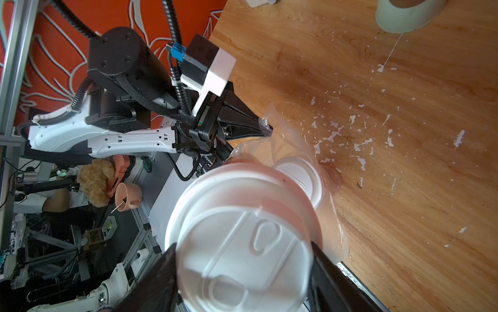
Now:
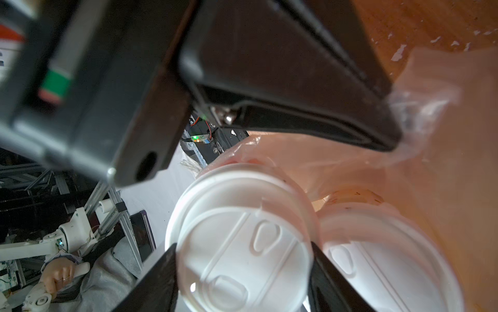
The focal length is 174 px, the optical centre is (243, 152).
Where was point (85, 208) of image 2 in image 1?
[123, 263]
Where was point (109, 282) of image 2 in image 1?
out of view
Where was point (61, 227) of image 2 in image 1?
[103, 283]
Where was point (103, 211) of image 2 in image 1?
[139, 262]
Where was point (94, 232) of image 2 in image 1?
[130, 284]
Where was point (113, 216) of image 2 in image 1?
[150, 260]
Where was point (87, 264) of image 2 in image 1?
out of view
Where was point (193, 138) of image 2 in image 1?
hidden
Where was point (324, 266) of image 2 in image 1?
on the gripper
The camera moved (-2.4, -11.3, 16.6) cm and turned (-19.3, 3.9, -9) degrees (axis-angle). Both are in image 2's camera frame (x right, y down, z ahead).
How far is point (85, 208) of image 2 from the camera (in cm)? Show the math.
Match in image 1: (123, 263)
Lens distortion: small, but non-square pixels can throw off triangulation
Estimated depth ~ 71.1 cm
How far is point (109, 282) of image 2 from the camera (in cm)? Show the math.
Match in image 1: out of view, so can't triangulate
Estimated depth ~ 64.9 cm
